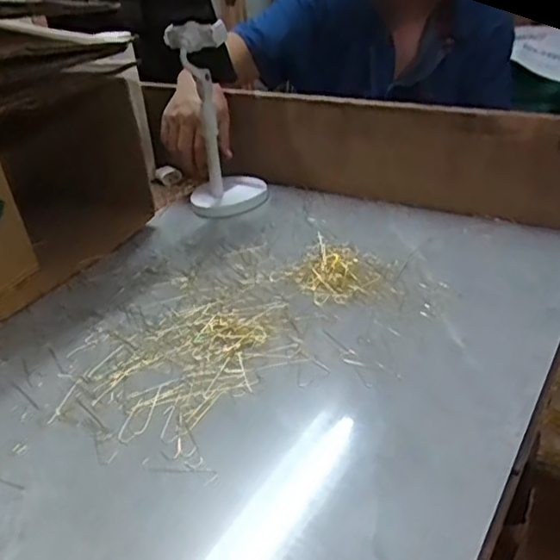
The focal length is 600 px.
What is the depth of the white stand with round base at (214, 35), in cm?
84.8
